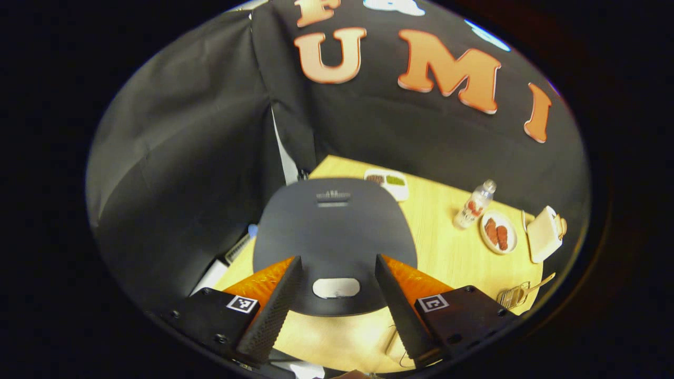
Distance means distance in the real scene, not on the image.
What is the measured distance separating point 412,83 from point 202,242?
1.182 metres

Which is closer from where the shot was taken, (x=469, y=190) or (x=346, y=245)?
(x=346, y=245)

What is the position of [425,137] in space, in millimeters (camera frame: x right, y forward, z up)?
(322, 520, 218)

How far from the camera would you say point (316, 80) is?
584 mm

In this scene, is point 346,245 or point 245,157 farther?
point 245,157

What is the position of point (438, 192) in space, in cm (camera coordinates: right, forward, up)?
(39.7, 57.2, -0.7)

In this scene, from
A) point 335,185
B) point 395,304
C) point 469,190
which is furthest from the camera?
point 469,190

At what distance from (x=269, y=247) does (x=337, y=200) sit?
127 millimetres

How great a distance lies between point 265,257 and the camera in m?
0.183

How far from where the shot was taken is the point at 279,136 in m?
0.980

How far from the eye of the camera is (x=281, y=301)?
0.081 metres

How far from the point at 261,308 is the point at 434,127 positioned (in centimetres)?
64.4

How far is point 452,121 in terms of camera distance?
16.38 inches

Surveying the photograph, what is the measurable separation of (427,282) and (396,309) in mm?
30

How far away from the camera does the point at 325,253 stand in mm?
190

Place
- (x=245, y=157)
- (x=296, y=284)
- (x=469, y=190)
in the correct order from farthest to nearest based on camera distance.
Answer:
(x=245, y=157) → (x=469, y=190) → (x=296, y=284)

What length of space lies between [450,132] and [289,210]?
56.2 centimetres

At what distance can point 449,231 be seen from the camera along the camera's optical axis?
42.4 centimetres

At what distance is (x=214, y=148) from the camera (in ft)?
1.809

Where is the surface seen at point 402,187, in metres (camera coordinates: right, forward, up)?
(0.242, 0.590, 0.013)

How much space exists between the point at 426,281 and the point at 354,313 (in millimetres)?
96

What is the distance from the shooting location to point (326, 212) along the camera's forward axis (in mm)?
241

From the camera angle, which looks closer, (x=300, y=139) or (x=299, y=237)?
(x=299, y=237)
